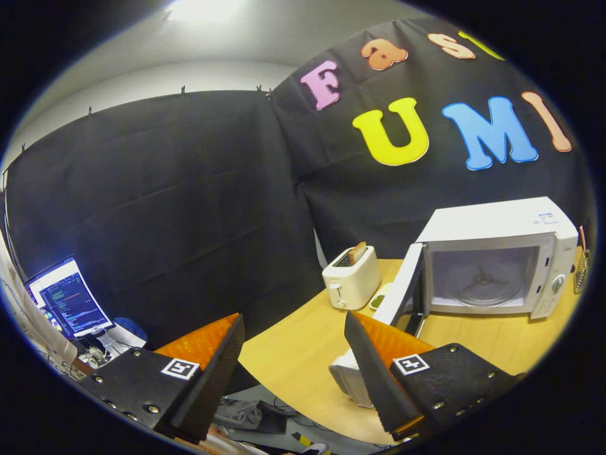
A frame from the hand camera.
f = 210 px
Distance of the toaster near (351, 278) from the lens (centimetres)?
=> Roughly 56.2 centimetres.
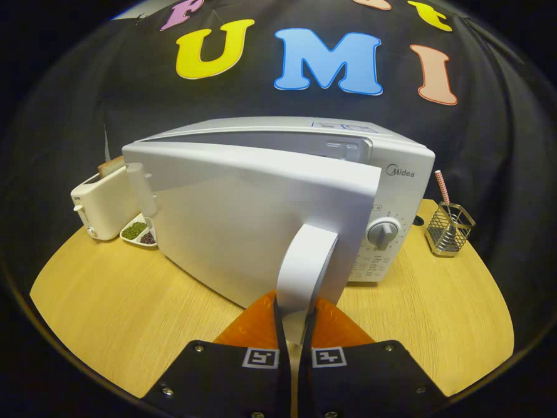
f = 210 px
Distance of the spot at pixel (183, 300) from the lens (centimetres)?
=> Roughly 27.0 centimetres.
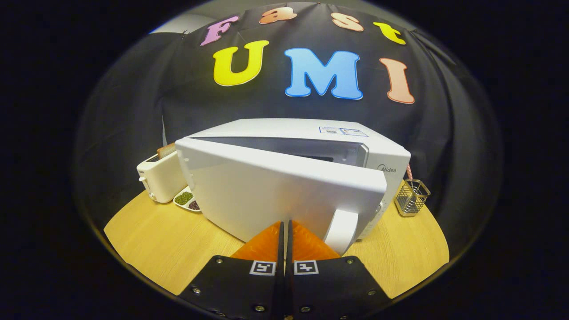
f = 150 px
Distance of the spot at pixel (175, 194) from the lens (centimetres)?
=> Roughly 41.6 centimetres.
